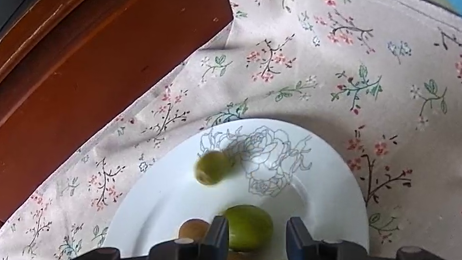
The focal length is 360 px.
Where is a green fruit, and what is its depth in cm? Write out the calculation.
Pixel: (249, 227)
Opposite edges: (245, 204), (254, 252)
Apparent size = sqrt((254 - 245)**2 + (252 - 204)**2) = 49 px
Physical size ~ 2.9 cm
Distance = focal length * physical size / apparent size = 360 * 2.9 / 49 = 21.3 cm
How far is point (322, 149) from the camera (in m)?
0.229
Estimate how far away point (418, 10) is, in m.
0.159
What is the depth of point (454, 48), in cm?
15.4
